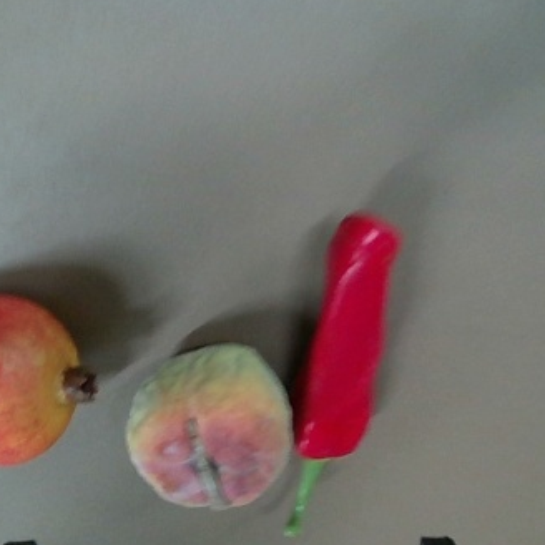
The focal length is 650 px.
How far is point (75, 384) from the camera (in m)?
0.280
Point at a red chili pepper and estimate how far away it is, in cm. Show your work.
Location: (333, 409)
Opposite edges: (304, 370), (375, 382)
Span in pixels = sqrt((375 - 304)^2 + (382 - 370)^2) = 72 px
True span ≈ 3.3 cm
Depth = focal length * true span / span in pixels = 650 * 3.3 / 72 = 29.8 cm
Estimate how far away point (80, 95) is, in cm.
26.8
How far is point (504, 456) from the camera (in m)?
0.356
